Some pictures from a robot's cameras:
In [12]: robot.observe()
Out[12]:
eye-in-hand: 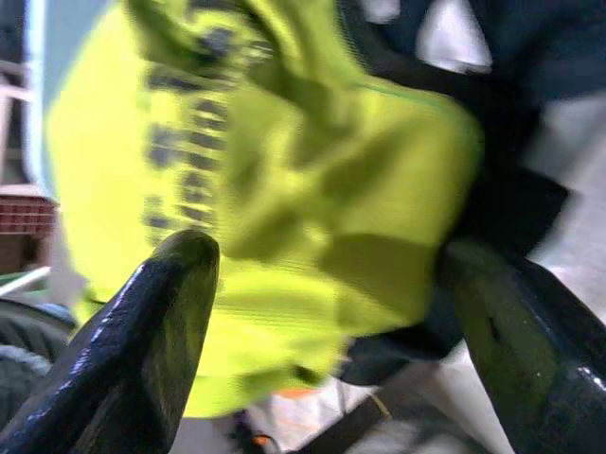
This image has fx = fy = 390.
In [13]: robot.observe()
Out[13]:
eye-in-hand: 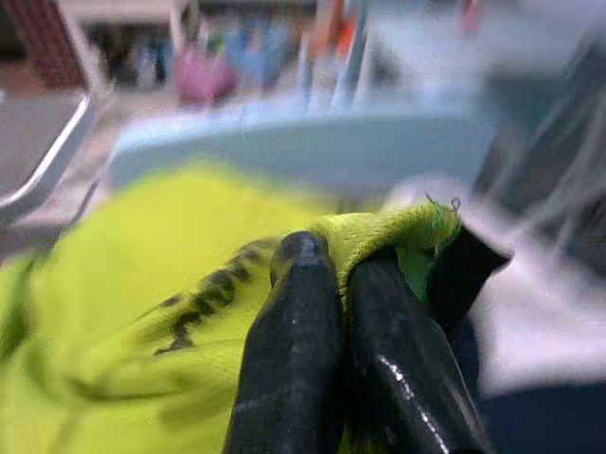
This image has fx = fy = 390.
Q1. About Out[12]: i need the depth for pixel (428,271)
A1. About 10.5 centimeters from the camera.

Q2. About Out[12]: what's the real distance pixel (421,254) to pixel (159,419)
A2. About 7.4 centimeters.

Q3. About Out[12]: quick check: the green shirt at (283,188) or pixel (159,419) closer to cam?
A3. It's pixel (159,419).

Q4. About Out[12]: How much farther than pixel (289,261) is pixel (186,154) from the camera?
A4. Roughly 2.7 centimeters.

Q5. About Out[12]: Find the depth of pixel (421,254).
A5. Estimated at 10.5 centimeters.

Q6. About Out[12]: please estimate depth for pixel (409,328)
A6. 11.8 centimeters from the camera.

